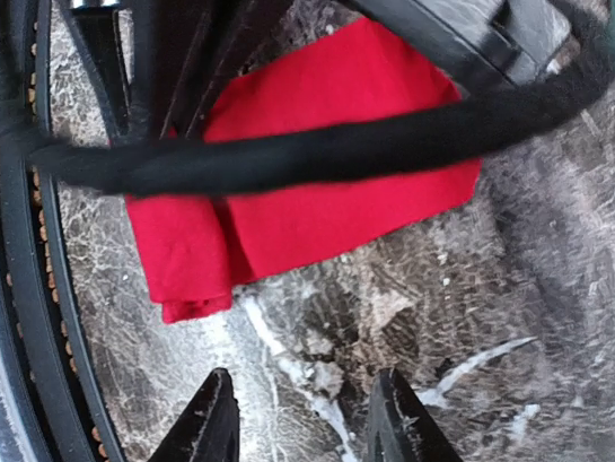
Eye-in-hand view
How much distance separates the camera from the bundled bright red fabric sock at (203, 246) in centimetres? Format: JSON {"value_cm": 12.2}
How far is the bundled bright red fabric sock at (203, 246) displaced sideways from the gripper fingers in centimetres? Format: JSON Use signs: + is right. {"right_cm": -3.3}
